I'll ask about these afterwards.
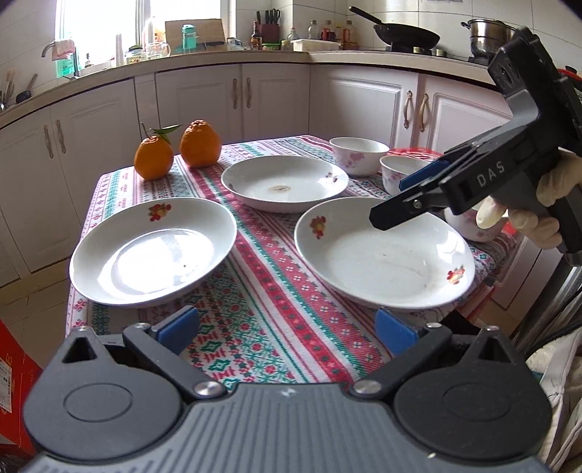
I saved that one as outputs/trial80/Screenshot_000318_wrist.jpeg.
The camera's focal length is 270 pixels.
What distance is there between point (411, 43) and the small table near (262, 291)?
I'd say 120.8cm.

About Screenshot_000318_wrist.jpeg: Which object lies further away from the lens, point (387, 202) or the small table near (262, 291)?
Probably the small table near (262, 291).

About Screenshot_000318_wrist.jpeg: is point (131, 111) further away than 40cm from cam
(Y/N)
Y

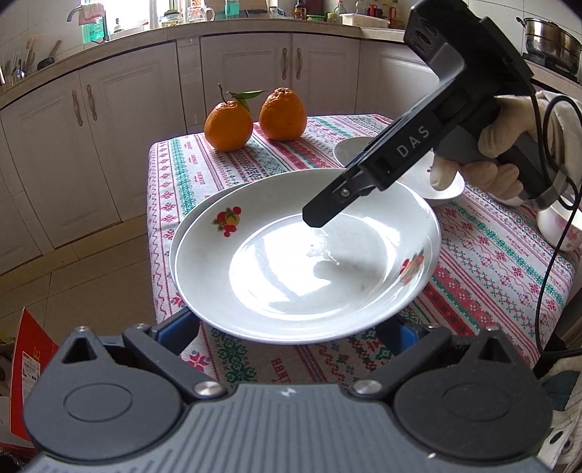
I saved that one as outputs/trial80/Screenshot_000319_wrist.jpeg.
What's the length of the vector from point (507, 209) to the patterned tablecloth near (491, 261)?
About 15.8cm apart.

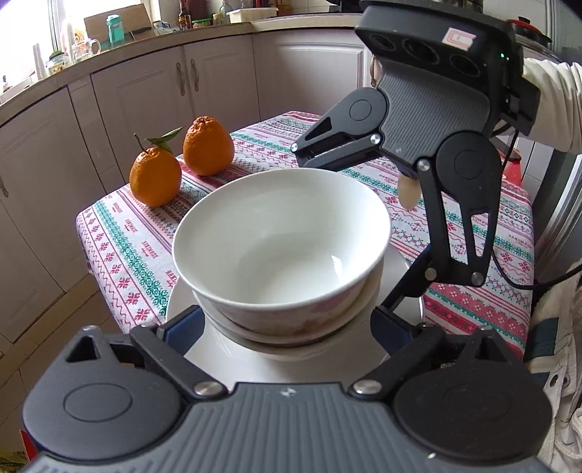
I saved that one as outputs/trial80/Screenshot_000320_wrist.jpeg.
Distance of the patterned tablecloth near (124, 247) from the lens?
Roughly 28.9cm.

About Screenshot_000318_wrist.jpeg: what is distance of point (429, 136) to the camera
Depth: 80.8cm.

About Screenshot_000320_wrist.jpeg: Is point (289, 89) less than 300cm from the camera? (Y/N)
Y

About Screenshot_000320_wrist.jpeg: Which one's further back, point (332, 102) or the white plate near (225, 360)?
Point (332, 102), I'd say.

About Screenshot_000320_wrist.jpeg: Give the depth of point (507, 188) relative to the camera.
Estimated at 35.5cm.

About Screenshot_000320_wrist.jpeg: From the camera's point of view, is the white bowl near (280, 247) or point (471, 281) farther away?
The white bowl near (280, 247), by depth.

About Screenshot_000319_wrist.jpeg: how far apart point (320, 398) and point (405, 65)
Close to 122.5cm.

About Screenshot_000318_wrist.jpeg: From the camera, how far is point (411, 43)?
That's 83.1cm.

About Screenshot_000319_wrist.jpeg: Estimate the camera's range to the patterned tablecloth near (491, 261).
Approximately 22.9cm.

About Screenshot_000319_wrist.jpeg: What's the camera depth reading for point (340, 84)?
Looks like 112.0cm.

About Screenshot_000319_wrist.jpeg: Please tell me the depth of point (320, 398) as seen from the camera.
I'd estimate 5.5cm.

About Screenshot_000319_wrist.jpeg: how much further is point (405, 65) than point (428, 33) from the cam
Point (405, 65) is 75.1cm farther back.

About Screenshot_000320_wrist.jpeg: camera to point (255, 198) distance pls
17.0cm, roughly.

